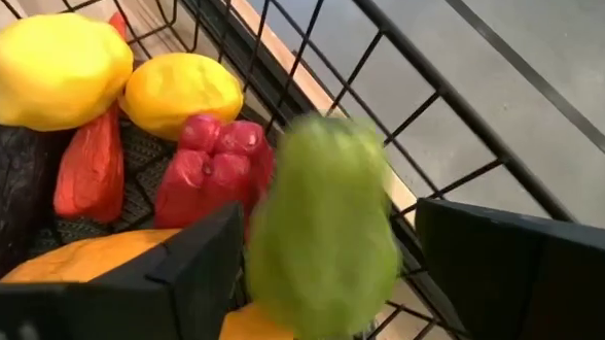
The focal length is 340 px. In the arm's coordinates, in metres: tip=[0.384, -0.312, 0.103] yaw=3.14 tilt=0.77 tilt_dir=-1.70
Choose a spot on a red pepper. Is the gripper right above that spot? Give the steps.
Red pepper: at (89, 196)
Spot straight below the gripper: (331, 211)
Gap right in the image: about -0.111 m
Gap up in the image: about 0.021 m
Image right, in the arm's axes = (cos(yaw), sin(yaw)) = (cos(3.14), sin(3.14)) = (-1.000, 0.002)
Image up, in the arm's axes = (-sin(yaw), cos(yaw)) = (-0.002, -1.000)
Move = gap right * image right + gap up * image up = -0.111 * (-1.000, 0.002) + 0.021 * (-0.002, -1.000) = (0.111, -0.021) m
Target = tip + move = (0.384, -0.312) + (0.111, -0.021) = (0.495, -0.333) m
Length of the move = sqrt(0.111^2 + (-0.021)^2) = 0.113 m
Lined up (within 0.02 m)? 0.113 >= 0.02, so no
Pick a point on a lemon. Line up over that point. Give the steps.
Lemon: at (182, 86)
Spot straight below the gripper: (331, 211)
Gap right in the image: about -0.068 m
Gap up in the image: about 0.079 m
Image right, in the arm's axes = (cos(yaw), sin(yaw)) = (cos(3.14), sin(3.14)) = (-1.000, 0.002)
Image up, in the arm's axes = (-sin(yaw), cos(yaw)) = (-0.002, -1.000)
Move = gap right * image right + gap up * image up = -0.068 * (-1.000, 0.002) + 0.079 * (-0.002, -1.000) = (0.068, -0.079) m
Target = tip + move = (0.384, -0.312) + (0.068, -0.079) = (0.452, -0.391) m
Length of the move = sqrt(0.068^2 + (-0.079)^2) = 0.104 m
Lined up before the move (within 0.02 m)? 0.104 >= 0.02, so no
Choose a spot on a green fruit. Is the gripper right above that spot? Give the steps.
Green fruit: at (324, 257)
Spot straight below the gripper: (331, 211)
Gap right in the image: about -0.003 m
Gap up in the image: about -0.015 m
Image right, in the arm's axes = (cos(yaw), sin(yaw)) = (cos(3.14), sin(3.14)) = (-1.000, 0.002)
Image up, in the arm's axes = (-sin(yaw), cos(yaw)) = (-0.002, -1.000)
Move = gap right * image right + gap up * image up = -0.003 * (-1.000, 0.002) + (-0.015) * (-0.002, -1.000) = (0.003, 0.015) m
Target = tip + move = (0.384, -0.312) + (0.003, 0.015) = (0.387, -0.297) m
Length of the move = sqrt(0.003^2 + 0.015^2) = 0.015 m
Lined up (within 0.02 m)? 0.015 < 0.02, so yes
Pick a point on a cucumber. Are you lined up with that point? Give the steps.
Cucumber: at (8, 206)
Spot straight below the gripper: (331, 211)
Gap right in the image: about -0.149 m
Gap up in the image: about 0.015 m
Image right, in the arm's axes = (cos(yaw), sin(yaw)) = (cos(3.14), sin(3.14)) = (-1.000, 0.002)
Image up, in the arm's axes = (-sin(yaw), cos(yaw)) = (-0.002, -1.000)
Move = gap right * image right + gap up * image up = -0.149 * (-1.000, 0.002) + 0.015 * (-0.002, -1.000) = (0.149, -0.015) m
Target = tip + move = (0.384, -0.312) + (0.149, -0.015) = (0.533, -0.327) m
Length of the move = sqrt(0.149^2 + (-0.015)^2) = 0.150 m
Lined up (within 0.02 m)? 0.150 >= 0.02, so no
